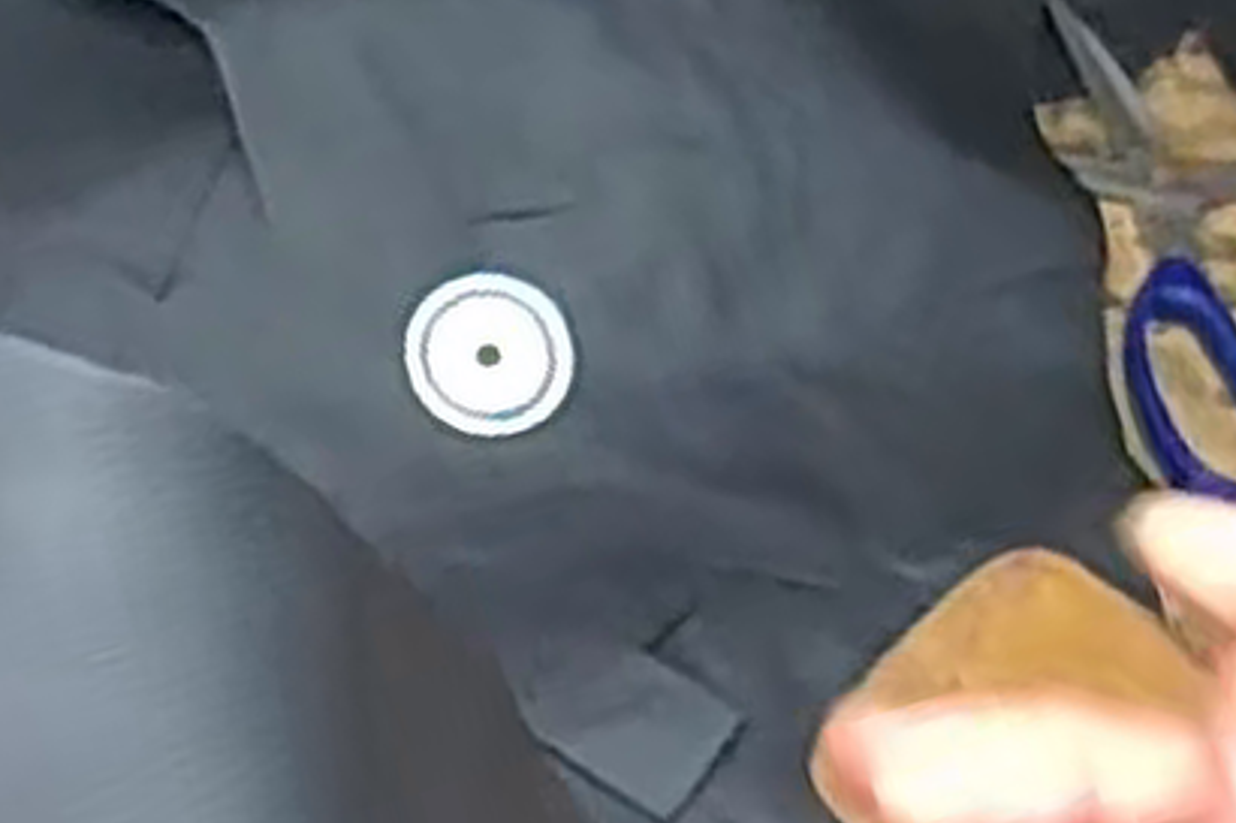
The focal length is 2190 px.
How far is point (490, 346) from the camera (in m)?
0.54
